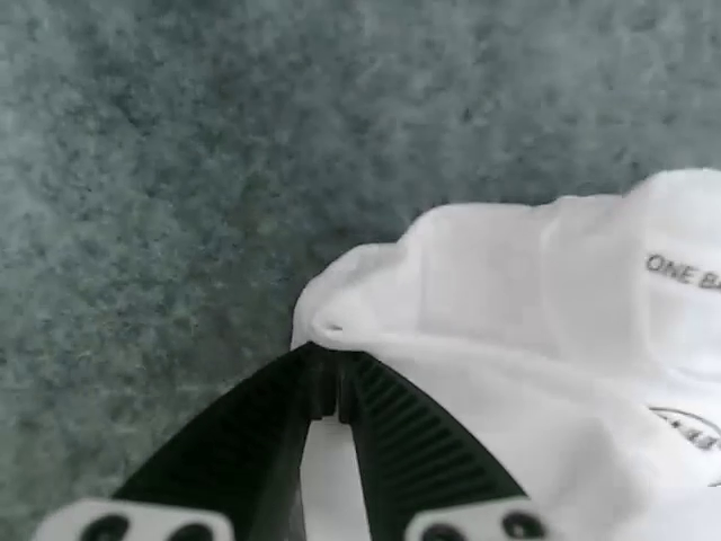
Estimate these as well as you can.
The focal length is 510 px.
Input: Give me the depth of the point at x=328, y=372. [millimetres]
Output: 119 millimetres
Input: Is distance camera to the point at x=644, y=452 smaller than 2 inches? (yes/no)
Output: no
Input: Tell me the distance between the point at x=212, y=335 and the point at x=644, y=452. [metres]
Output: 0.107 metres
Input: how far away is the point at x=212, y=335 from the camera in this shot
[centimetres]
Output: 12.2 centimetres
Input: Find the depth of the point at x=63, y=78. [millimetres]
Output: 104 millimetres
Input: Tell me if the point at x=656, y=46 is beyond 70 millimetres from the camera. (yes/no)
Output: yes
